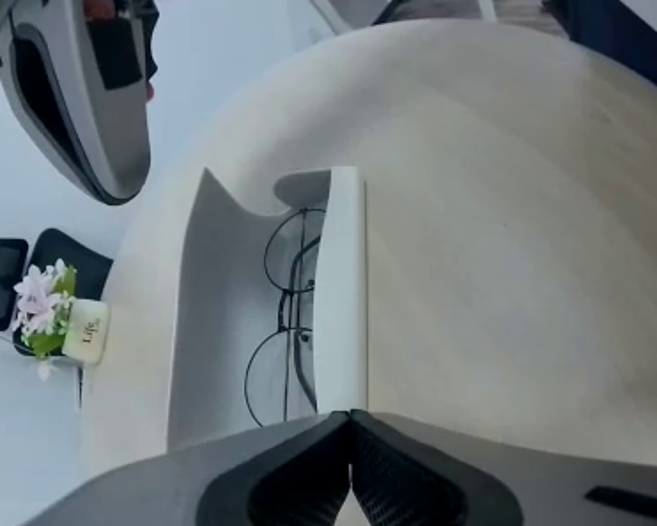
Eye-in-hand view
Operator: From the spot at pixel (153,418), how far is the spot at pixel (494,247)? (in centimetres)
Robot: 32.6cm
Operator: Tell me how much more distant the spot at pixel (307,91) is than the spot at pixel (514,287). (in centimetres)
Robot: 16.2cm
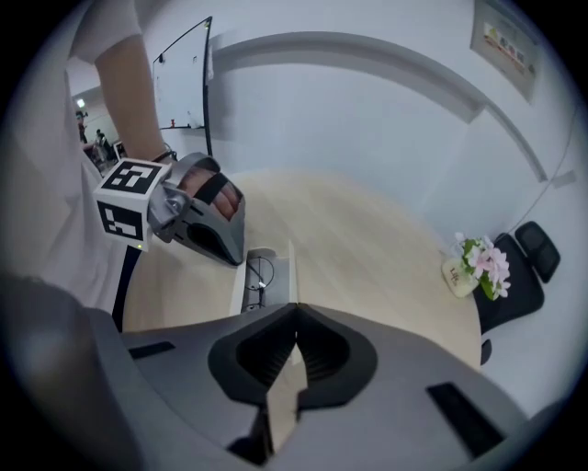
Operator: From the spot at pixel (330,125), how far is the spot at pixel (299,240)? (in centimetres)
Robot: 85.4cm
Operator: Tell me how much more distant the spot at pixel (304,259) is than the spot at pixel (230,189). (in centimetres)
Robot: 8.1cm
